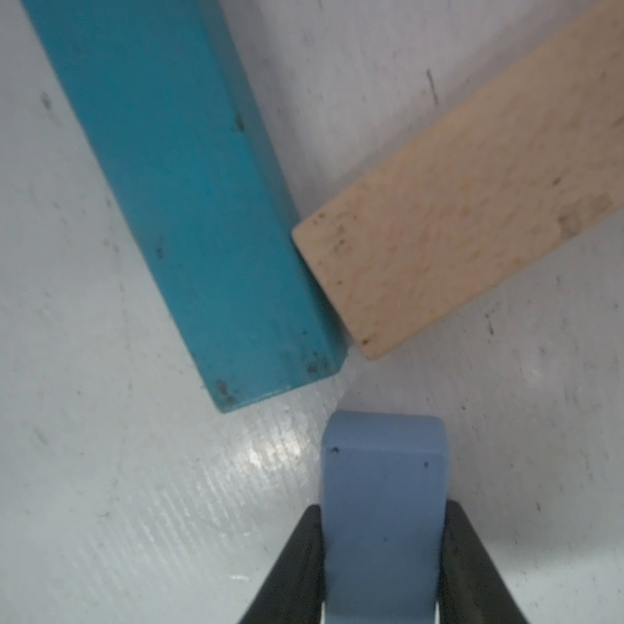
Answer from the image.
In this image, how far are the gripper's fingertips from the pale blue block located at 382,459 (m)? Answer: 0.03
